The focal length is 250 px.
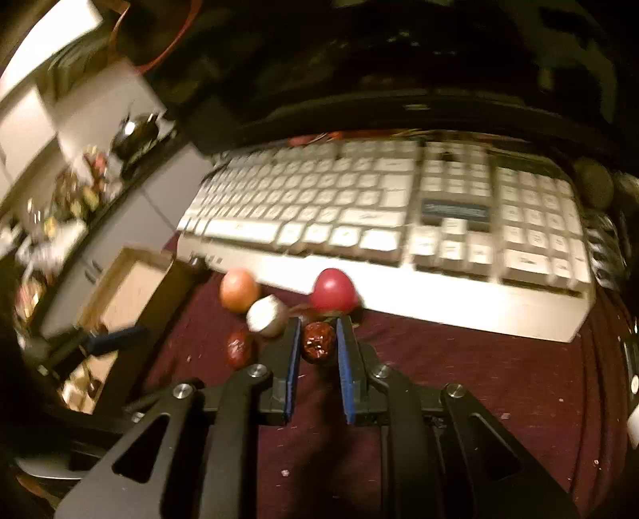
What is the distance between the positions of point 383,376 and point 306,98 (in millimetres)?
260

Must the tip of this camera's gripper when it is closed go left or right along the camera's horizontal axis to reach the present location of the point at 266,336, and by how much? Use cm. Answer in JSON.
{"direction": "left", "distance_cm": 3.7}

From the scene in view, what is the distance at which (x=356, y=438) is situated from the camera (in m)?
0.11

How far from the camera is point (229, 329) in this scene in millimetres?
187

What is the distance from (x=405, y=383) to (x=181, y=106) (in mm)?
419

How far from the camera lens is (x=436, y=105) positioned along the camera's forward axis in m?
0.17

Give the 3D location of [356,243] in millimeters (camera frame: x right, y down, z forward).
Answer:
(27, -14, 170)

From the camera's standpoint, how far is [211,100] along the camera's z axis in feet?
0.83

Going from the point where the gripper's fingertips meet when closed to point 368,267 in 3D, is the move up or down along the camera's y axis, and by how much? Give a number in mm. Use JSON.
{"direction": "up", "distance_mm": 34}

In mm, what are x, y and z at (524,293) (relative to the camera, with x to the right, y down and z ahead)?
(135, 19, 117)

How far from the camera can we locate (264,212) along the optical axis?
22.8cm

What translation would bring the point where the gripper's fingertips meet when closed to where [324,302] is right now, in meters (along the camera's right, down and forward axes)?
(0.003, -0.013, 0.019)

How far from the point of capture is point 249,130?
28.8 cm

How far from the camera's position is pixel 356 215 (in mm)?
181

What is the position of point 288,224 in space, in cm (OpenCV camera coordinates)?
(-2.4, -3.3, 20.5)

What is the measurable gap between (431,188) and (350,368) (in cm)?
14.7

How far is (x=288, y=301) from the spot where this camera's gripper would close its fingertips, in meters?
0.06

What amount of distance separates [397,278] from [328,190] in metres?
0.10

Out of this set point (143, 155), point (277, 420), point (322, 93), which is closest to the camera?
point (277, 420)

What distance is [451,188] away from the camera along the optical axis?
15.9 centimetres

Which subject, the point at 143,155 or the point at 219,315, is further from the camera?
the point at 143,155

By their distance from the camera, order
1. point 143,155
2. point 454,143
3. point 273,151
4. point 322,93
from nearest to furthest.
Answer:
point 454,143 → point 322,93 → point 273,151 → point 143,155

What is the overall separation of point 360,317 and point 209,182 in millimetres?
277

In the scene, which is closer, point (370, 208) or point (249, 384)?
point (249, 384)

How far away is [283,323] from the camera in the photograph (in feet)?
0.54

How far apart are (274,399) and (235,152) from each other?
358 mm
